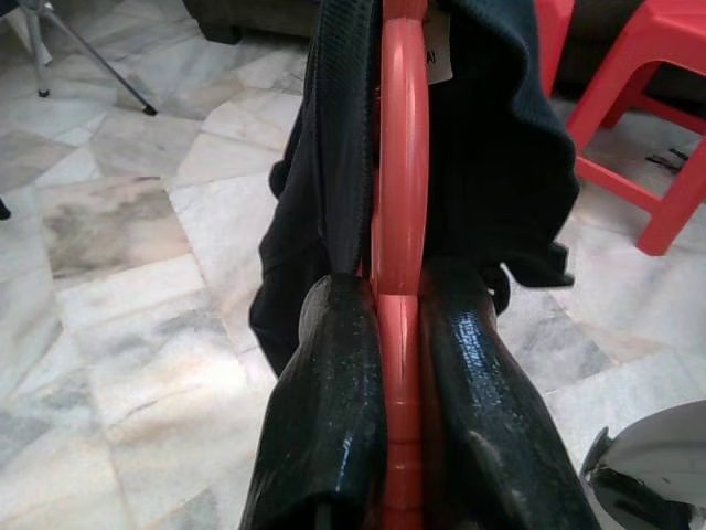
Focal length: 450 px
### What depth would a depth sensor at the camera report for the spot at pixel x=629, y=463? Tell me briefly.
389 mm or so.

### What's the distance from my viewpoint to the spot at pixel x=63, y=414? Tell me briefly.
832 mm, roughly.

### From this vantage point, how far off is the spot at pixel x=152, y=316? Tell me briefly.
The spot at pixel x=152, y=316 sits about 940 mm away.

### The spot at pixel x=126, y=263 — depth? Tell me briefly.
I'd estimate 1018 mm.

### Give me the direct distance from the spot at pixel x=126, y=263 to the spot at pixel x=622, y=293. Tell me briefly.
About 1105 mm apart.

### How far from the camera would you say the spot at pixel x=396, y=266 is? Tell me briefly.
81 mm from the camera.

